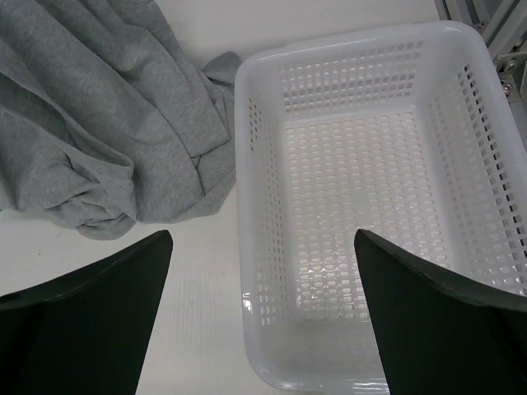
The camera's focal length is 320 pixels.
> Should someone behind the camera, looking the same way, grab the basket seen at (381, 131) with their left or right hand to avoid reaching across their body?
Right.
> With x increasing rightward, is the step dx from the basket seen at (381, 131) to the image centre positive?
No.
